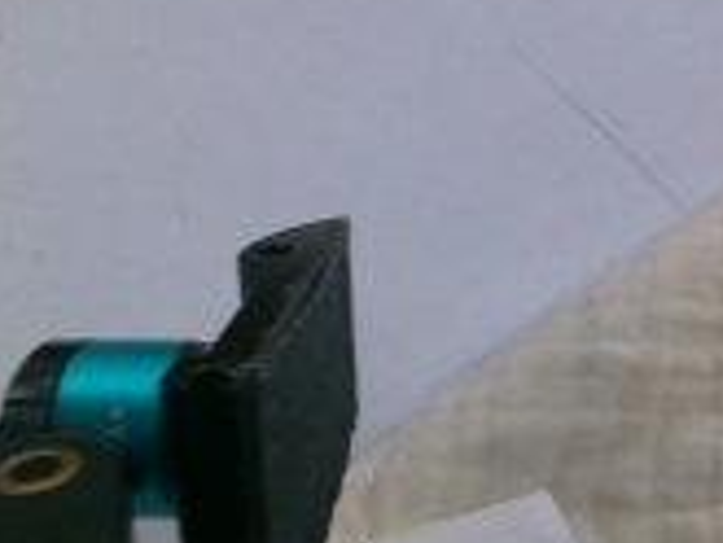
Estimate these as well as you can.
Estimate the camera's range to the spot at pixel (598, 321).
Answer:
Close to 5.9 inches.
Estimate the camera's range to the spot at pixel (260, 81).
Answer:
Close to 8.4 inches.
Estimate the camera's range to the spot at pixel (133, 45).
Answer:
Close to 8.5 inches.
Estimate the camera's range to the spot at pixel (427, 518).
Answer:
Close to 5.4 inches.
Estimate the camera's range to the spot at pixel (291, 391).
Answer:
Close to 3.2 inches.
